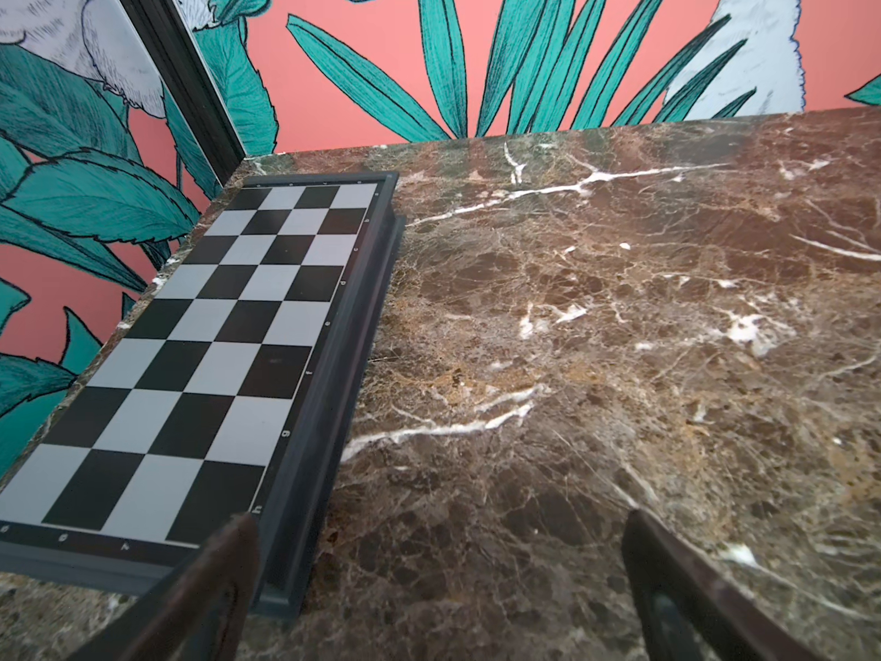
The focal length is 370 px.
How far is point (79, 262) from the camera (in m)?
0.284
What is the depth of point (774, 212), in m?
0.262
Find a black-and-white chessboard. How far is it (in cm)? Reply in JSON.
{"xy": [203, 428], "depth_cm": 16.0}
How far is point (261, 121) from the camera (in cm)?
41.5
